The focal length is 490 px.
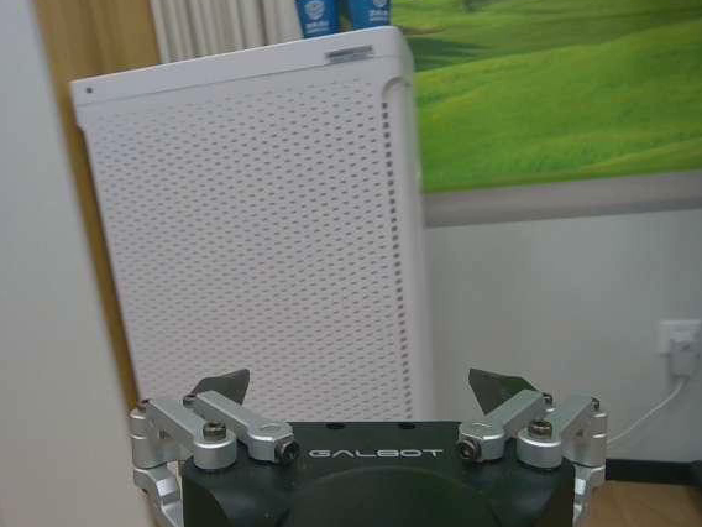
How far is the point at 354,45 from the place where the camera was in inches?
27.59

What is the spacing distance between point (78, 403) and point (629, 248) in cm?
125.3

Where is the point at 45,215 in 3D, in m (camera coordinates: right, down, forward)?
(-0.560, -0.087, 0.871)

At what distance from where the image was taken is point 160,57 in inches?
43.62

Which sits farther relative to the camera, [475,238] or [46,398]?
[475,238]

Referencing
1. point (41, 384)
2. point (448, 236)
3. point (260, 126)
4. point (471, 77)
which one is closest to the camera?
point (260, 126)

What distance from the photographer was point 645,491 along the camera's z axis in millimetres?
1230

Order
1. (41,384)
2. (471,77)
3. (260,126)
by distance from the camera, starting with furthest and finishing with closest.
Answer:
(471,77), (41,384), (260,126)

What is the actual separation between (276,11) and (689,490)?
1.50 m

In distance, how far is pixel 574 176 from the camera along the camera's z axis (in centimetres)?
113.0

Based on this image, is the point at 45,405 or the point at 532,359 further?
the point at 532,359

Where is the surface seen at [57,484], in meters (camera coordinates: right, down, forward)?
(-0.641, 0.483, 1.033)

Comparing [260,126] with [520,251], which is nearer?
[260,126]

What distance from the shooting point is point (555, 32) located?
1.07 m

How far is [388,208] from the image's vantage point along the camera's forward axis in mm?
749

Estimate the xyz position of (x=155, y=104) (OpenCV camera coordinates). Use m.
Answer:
(-0.320, -0.260, 0.786)

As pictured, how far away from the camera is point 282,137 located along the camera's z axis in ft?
2.48

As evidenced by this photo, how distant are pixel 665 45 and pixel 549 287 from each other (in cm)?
56.8

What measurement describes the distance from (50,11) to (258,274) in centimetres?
57.1

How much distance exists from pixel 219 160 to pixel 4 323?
0.59 m

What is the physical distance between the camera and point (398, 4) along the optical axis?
1118 mm

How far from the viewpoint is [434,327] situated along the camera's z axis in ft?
4.21

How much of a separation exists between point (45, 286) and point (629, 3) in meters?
1.31
